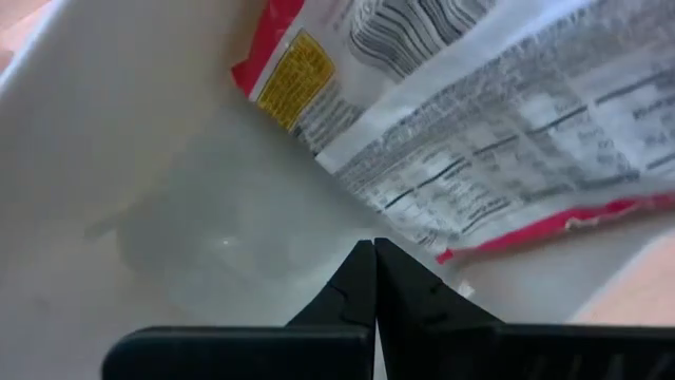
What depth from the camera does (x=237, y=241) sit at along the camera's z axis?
14.5 cm

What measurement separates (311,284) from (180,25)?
11.5 cm

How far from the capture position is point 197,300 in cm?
15.0

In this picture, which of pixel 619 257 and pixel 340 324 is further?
pixel 619 257

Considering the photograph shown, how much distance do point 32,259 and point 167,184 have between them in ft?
0.213

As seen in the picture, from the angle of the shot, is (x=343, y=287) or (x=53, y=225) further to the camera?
(x=53, y=225)

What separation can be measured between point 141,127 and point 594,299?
21.9cm

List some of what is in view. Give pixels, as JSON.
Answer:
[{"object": "white bin", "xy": [158, 158]}, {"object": "red-and-white food packet", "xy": [476, 116]}]

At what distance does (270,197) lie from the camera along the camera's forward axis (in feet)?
0.466

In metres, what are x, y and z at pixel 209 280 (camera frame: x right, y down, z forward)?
(-0.057, 0.038, 0.147)

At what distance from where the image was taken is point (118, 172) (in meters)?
0.135

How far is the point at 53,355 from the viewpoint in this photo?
15.0cm

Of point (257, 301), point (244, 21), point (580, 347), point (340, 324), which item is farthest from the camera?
point (257, 301)

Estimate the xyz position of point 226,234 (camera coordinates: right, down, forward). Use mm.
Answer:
(-48, 18, 144)

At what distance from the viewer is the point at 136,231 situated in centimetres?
14.3

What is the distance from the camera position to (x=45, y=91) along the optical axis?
0.126 m

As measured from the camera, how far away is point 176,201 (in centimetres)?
14.1

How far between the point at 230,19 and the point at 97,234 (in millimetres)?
102
